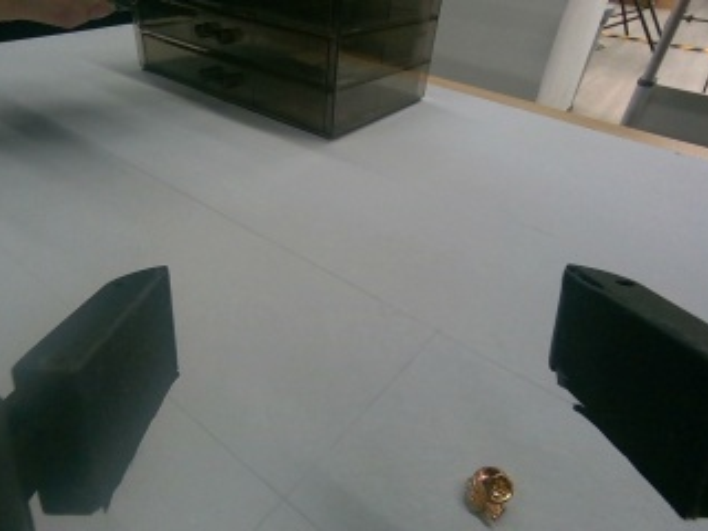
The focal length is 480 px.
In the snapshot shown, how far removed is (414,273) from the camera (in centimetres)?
23.2

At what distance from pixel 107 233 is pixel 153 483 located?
0.140 meters

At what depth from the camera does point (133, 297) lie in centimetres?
8.0

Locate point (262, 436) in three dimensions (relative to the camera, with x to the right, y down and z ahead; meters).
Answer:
(-0.030, 0.056, 0.155)

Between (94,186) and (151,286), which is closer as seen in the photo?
(151,286)

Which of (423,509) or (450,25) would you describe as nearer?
(423,509)

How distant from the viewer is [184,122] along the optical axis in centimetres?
34.8

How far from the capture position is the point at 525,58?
1.584m

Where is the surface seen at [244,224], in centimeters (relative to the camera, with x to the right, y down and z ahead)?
(-5.8, -2.2, 25.1)

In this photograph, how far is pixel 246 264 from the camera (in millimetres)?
226

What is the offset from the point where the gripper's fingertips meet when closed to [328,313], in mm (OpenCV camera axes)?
(-12, 14, 92)

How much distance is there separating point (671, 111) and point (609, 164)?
1.404 m

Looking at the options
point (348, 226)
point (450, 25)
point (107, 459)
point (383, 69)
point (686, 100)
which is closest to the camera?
point (107, 459)

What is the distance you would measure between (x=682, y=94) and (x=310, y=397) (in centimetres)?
168.0

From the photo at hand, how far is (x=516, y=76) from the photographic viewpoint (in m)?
1.623

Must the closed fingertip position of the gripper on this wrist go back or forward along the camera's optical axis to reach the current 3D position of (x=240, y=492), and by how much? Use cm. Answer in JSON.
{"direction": "forward", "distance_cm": 2.8}

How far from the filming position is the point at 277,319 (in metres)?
0.199

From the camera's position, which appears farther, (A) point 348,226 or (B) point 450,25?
(B) point 450,25

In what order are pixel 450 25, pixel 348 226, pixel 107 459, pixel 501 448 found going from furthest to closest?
pixel 450 25 → pixel 348 226 → pixel 501 448 → pixel 107 459

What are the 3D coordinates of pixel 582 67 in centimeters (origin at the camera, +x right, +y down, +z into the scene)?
(98.0, -85.4, 213.2)

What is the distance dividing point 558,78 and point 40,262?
193.2 centimetres

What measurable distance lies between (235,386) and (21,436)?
11.1 centimetres

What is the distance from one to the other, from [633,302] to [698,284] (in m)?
0.208

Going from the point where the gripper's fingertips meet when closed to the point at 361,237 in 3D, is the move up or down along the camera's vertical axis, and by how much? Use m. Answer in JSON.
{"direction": "up", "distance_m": 0.021}

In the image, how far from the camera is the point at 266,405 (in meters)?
0.165

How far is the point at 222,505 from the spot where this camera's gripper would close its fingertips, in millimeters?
78

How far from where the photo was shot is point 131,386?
7.5cm
